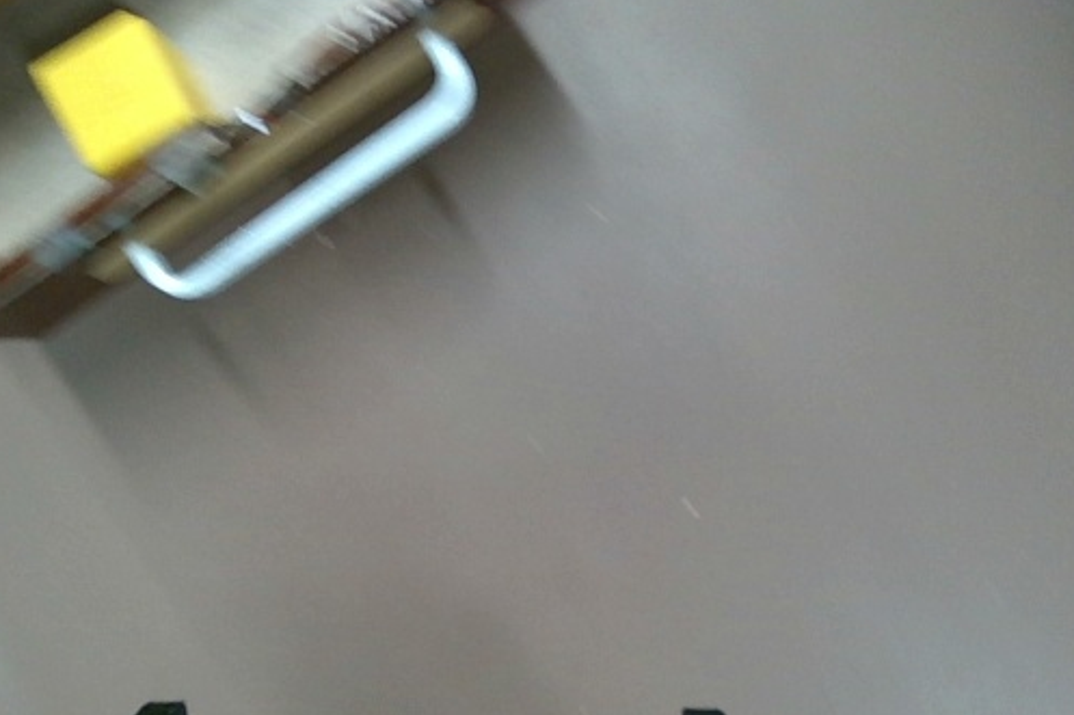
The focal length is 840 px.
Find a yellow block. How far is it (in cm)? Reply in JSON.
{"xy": [119, 91], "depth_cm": 35.2}
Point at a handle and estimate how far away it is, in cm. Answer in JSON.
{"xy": [433, 119], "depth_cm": 36.6}
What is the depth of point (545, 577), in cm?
52.3
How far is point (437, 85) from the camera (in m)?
0.422
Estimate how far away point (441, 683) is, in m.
0.533
